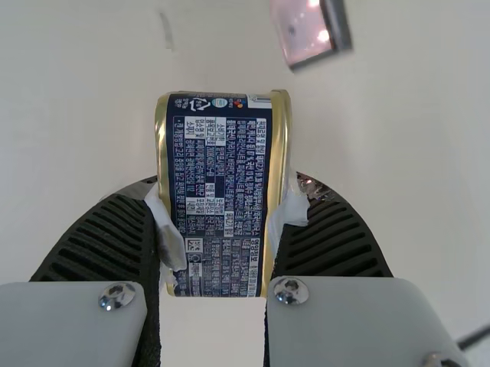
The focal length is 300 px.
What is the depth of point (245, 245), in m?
0.11
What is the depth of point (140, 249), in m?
0.08
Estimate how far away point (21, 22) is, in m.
0.17
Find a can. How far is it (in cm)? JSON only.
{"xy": [222, 141], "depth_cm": 9.8}
